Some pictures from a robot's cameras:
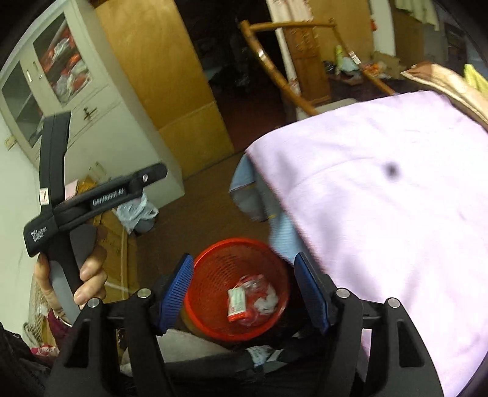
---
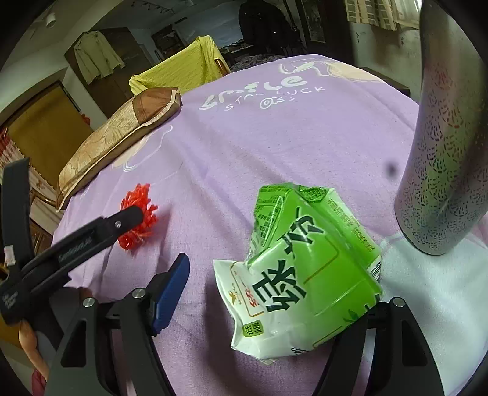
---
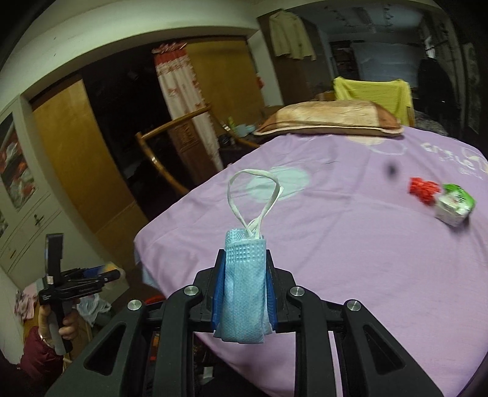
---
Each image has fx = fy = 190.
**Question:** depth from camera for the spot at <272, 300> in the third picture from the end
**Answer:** 418 millimeters.

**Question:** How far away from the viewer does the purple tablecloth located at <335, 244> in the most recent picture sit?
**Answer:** 243 millimeters.

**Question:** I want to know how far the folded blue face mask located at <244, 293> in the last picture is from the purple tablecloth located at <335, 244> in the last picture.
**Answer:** 199 millimeters.

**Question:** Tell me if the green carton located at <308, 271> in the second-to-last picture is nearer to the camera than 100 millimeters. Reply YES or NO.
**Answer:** YES.

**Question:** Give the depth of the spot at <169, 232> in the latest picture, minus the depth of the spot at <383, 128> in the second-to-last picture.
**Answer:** 204 millimeters.

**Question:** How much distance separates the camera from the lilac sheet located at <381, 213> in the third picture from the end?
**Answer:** 126 millimeters.

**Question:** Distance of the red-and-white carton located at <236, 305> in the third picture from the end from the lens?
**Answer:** 414 millimeters.

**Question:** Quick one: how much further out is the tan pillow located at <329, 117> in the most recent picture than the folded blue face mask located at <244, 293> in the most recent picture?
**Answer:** 476 millimeters.

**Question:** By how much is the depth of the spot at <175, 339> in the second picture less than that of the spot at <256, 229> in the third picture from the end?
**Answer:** 878 millimeters.

